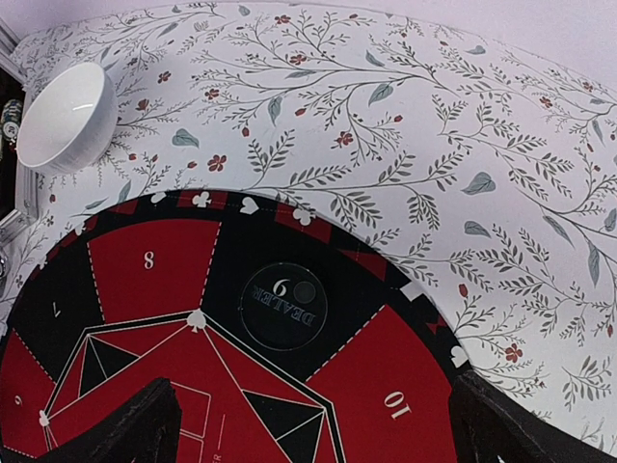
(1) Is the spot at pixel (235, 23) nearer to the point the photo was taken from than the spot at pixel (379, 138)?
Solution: Nope.
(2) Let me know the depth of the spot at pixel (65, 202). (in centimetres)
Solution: 27.0 cm.
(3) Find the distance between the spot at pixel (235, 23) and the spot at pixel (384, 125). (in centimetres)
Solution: 22.1 cm.
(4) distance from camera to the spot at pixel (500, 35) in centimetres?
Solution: 28.0 cm.
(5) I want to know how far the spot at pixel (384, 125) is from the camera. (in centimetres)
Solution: 26.1 cm.
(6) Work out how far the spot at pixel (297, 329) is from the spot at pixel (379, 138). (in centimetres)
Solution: 16.1 cm.
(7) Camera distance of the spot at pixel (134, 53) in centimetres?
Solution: 32.9 cm.
